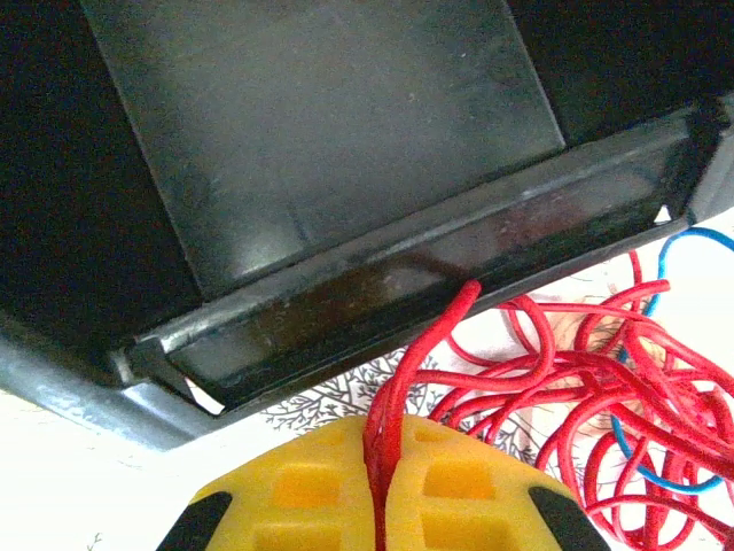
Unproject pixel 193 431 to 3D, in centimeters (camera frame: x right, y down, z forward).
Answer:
(-3.0, 2.6, 7.5)

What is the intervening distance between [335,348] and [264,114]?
64mm

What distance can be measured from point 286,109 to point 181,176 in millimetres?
30

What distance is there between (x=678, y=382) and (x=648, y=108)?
0.067m

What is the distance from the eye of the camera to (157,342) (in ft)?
0.210

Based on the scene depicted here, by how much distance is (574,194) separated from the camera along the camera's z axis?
0.071 meters

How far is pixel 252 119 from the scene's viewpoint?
0.109 metres

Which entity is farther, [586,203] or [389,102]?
[389,102]

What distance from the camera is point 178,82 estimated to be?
108 millimetres

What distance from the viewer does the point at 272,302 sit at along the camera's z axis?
0.066 metres

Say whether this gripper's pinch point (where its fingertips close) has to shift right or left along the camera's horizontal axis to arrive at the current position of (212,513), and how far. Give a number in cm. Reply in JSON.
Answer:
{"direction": "left", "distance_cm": 2.3}

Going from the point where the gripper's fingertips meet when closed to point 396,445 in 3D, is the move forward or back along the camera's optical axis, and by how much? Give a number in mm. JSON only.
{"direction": "back", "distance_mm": 23}

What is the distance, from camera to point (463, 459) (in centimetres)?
7.2

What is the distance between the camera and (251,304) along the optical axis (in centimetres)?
6.5

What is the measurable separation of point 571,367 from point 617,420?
0.019 m

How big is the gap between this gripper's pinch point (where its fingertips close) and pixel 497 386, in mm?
28

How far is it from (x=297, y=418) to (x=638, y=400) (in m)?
0.082

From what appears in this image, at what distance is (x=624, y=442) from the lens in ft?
0.359

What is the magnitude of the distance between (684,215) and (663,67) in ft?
0.086

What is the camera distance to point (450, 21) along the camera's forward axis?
0.111 metres

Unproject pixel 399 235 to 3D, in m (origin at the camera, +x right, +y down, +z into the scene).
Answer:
(0.004, -0.006, 0.067)

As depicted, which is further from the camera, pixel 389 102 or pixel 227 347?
pixel 389 102

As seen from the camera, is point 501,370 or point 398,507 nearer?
point 398,507

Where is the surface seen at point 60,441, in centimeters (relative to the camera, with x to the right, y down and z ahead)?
(-7.7, 4.1, 10.9)

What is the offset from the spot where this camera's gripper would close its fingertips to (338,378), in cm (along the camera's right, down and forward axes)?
(-1.0, -0.9, 1.8)
